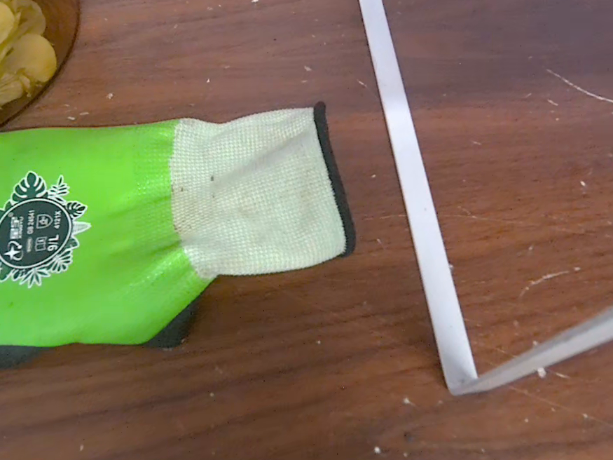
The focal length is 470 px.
What distance separates the spot at pixel 328,354 from the camera in mm? Number only. 184
Quick one: depth of the spot at pixel 92,355 in mm? Number only. 183
Tell me how far into the scene the spot at pixel 49,228 sits, measured from the camera. I need it in mm. Number only. 186
